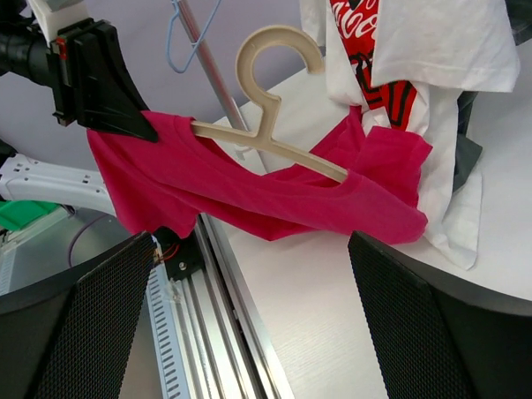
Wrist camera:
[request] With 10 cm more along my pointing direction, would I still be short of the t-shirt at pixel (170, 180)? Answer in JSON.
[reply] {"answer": true}
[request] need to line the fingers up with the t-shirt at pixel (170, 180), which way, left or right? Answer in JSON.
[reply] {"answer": "left"}
